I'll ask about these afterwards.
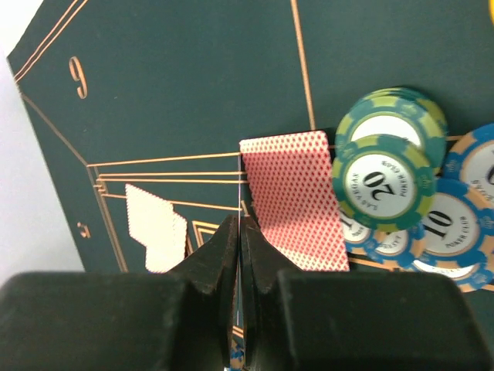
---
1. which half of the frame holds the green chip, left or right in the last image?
right
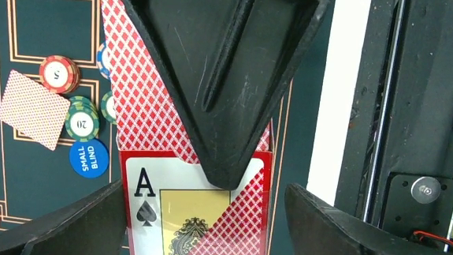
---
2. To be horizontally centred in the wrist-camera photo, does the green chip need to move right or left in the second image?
right
